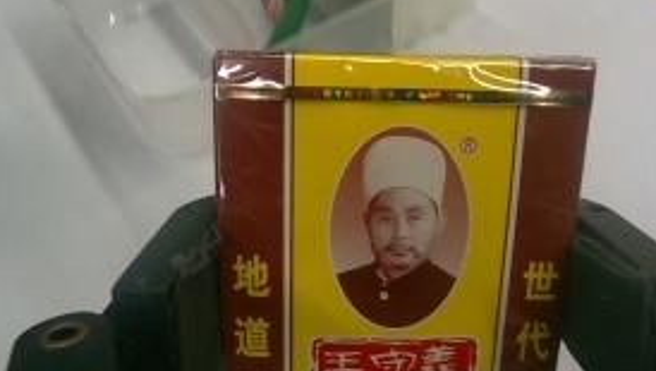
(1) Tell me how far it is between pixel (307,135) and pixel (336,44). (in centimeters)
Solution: 19.6 cm
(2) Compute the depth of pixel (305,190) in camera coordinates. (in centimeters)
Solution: 8.0 cm
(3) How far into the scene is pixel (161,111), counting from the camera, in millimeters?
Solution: 230 mm
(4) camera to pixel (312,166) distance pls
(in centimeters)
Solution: 7.9 cm
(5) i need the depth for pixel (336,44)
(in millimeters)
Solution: 263 mm
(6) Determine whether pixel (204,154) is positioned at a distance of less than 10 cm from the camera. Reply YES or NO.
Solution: NO
